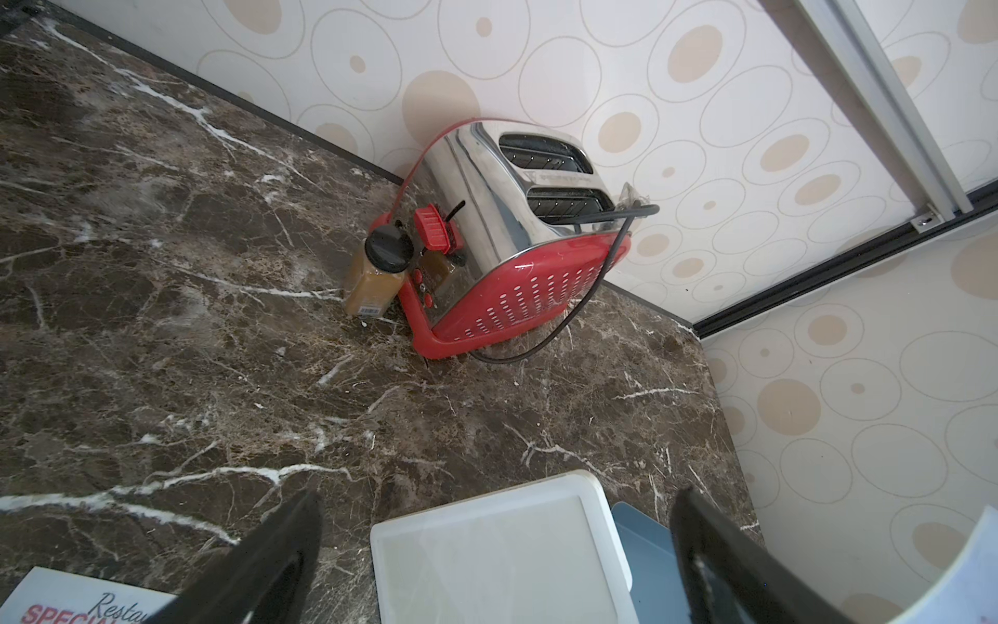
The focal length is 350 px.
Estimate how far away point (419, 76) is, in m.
0.435
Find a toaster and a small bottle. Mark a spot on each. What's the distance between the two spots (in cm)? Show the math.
Toaster: at (504, 209), depth ≈ 30.9 cm
Small bottle: at (382, 258), depth ≈ 31.5 cm
Gap in the image plane ≈ 11.7 cm
Depth gap = 31.5 - 30.9 = 0.6 cm
Distance = √(gap in the image plane² + depth gap²) = √(11.7² + 0.6²) = 11.7 cm
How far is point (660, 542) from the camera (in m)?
0.473
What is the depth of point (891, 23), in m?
0.383
